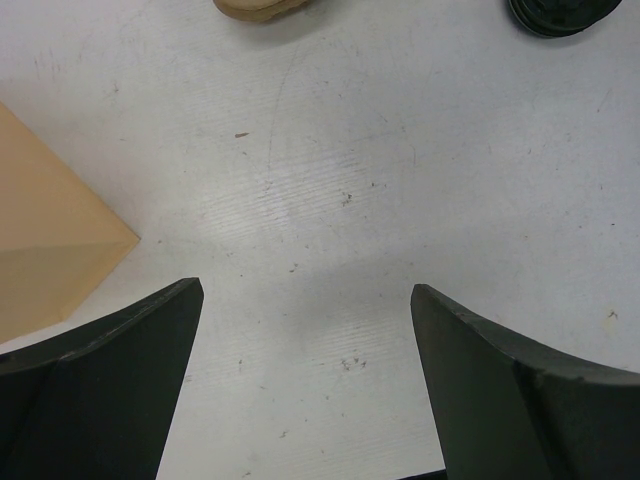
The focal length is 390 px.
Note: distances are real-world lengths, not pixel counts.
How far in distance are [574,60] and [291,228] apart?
11.61 inches

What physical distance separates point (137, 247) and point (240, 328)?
12.2 centimetres

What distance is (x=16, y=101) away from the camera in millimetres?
363

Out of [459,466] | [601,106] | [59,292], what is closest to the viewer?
[459,466]

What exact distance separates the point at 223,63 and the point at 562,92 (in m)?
0.307

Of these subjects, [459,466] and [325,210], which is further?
[325,210]

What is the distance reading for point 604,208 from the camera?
1.153ft

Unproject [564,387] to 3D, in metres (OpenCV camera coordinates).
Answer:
(0.037, 0.022, 0.059)

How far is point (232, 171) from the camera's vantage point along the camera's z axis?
0.360 metres

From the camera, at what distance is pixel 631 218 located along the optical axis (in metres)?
0.351

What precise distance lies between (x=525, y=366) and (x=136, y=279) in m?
0.360

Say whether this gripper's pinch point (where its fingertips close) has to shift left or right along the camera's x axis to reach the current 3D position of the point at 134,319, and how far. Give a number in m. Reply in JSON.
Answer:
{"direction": "left", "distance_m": 0.042}

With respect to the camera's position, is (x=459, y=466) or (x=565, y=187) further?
(x=565, y=187)

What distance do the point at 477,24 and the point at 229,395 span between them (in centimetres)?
40.8

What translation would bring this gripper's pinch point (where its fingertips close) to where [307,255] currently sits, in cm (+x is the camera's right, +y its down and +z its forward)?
(-0.5, -0.7, 21.1)

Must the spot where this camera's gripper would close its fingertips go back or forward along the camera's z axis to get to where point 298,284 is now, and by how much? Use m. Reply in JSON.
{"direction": "forward", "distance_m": 0.212}

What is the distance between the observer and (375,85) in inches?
13.92

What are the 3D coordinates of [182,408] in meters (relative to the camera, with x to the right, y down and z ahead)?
(-0.128, 0.155, 0.369)

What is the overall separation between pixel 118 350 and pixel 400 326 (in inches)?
11.83

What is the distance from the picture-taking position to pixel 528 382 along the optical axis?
6.9 cm

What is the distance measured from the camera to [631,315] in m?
0.354

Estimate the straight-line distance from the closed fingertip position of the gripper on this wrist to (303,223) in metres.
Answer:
0.214

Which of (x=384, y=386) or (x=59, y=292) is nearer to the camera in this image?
(x=59, y=292)

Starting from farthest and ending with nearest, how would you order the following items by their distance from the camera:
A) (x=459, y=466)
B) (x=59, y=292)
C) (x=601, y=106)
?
(x=601, y=106), (x=59, y=292), (x=459, y=466)

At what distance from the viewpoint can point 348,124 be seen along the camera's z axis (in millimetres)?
356

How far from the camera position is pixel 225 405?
0.368 m

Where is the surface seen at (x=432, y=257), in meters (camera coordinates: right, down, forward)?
(0.104, 0.012, 0.357)
